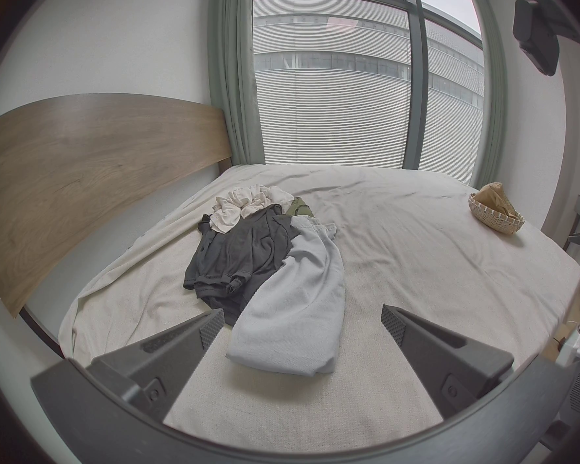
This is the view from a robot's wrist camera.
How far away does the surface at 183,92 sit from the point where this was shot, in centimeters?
About 69.7 cm.
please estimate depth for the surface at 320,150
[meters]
About 1.342 m.
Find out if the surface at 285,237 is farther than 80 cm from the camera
No.
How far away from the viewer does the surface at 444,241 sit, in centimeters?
About 37.8 cm.
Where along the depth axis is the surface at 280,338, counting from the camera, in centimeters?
About 17.4 cm.
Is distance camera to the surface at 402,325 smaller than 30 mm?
No.
